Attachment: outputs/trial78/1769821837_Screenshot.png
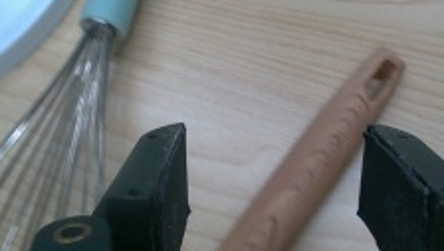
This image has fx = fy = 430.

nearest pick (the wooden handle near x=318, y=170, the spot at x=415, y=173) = spot at x=415, y=173
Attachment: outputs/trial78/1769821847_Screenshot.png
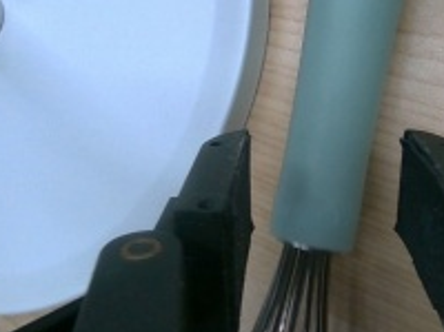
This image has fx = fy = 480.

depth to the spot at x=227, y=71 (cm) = 14.2
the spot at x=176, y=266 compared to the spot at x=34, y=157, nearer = spot at x=176, y=266
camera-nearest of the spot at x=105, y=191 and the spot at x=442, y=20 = spot at x=442, y=20
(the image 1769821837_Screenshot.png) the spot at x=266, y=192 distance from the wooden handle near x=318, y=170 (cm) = 2.2
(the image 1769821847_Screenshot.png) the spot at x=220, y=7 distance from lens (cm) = 14.3
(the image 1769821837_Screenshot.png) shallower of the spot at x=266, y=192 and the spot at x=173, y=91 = spot at x=266, y=192
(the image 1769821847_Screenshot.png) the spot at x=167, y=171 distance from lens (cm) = 15.2
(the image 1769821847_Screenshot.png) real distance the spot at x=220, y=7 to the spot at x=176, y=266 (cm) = 9.6
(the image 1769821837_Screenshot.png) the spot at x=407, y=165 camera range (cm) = 8.0
